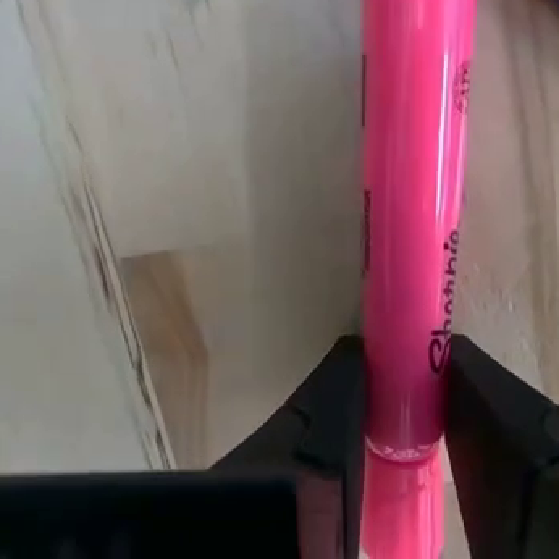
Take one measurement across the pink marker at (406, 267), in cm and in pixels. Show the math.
Physical span ~ 1.5 cm
Opposite edges: (364, 267), (456, 268)
Apparent span = sqrt((456 - 364)**2 + (268 - 267)**2) = 92 px
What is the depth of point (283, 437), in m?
0.065
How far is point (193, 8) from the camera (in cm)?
7.9
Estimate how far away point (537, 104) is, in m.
0.083
